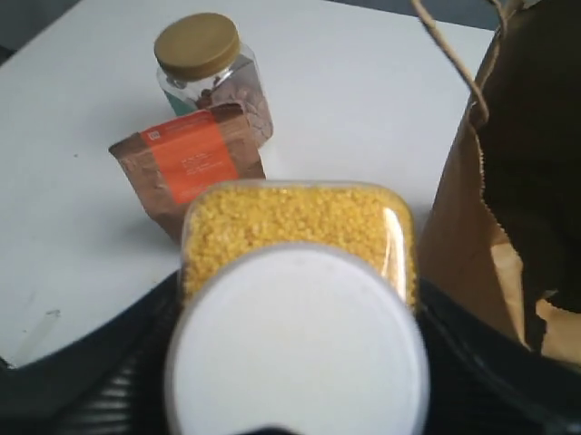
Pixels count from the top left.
What's the z-distance of pixel (410, 148) from the camera (centimeters)? Leave out the unit.
Answer: 55.4
Next: the white cap seen at (298, 349) or pixel (547, 120), which is closer to the camera?
Answer: white cap seen at (298, 349)
Is pixel (358, 91) in excess of 30 cm from the lens?
Answer: Yes
what is distance of pixel (231, 339) to the camera
(Unit: centimeters) Leave out the unit.
Answer: 7.7
Please estimate how far pixel (231, 339) lies from pixel (358, 91). (Unit: centimeters) Leave out the unit.
Answer: 58.6
